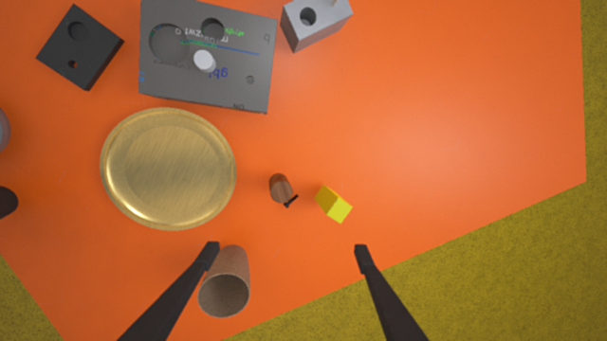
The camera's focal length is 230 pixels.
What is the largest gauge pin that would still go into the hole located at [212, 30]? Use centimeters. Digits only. 2
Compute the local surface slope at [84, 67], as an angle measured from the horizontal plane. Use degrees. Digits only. 0
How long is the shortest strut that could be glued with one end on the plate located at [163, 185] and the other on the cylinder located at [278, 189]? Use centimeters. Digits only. 4
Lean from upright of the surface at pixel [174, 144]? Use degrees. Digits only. 90
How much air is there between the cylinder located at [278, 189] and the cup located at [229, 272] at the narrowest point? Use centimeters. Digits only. 8
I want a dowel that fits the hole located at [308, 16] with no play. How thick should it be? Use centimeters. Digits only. 2
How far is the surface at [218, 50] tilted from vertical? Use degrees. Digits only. 90
